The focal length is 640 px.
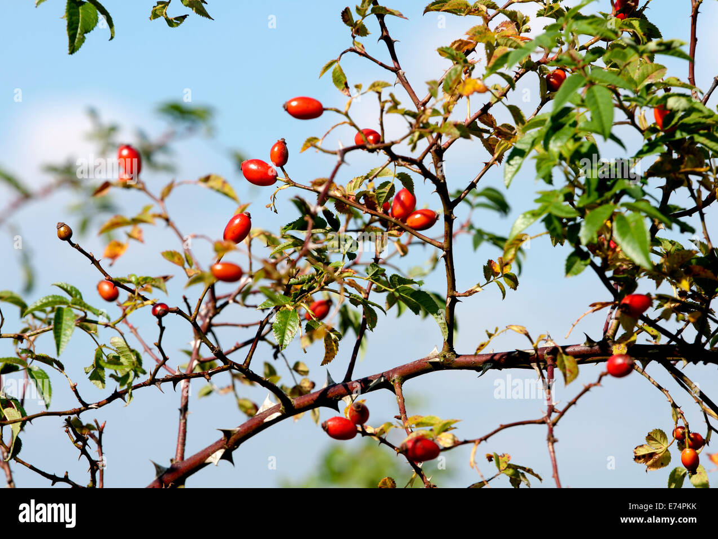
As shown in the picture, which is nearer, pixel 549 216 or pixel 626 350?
pixel 549 216

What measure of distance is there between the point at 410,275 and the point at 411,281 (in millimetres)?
46

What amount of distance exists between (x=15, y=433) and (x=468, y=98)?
2139mm

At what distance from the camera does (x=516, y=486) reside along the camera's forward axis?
2447 millimetres

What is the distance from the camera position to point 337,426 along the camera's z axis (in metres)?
2.33

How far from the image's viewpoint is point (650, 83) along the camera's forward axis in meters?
2.25

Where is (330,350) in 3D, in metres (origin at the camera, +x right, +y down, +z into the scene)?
(-0.12, 0.35, 2.78)

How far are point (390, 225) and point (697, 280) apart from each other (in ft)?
4.00

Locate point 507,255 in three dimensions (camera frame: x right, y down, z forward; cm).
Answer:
(48, -5, 208)

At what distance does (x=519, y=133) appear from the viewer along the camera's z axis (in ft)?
7.83

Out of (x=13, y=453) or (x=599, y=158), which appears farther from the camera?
(x=13, y=453)

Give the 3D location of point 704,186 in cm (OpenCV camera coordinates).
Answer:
(126, -30, 235)

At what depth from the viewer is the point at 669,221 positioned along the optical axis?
5.91 feet

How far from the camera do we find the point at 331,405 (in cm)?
257

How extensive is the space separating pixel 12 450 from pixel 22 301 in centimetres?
75

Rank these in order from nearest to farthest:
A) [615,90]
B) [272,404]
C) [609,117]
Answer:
[609,117] → [615,90] → [272,404]

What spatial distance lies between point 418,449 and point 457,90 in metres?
1.23

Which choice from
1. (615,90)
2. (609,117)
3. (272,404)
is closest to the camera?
(609,117)

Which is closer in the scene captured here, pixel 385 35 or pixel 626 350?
pixel 626 350

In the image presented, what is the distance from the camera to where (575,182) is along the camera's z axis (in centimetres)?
207

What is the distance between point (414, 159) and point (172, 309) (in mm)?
930
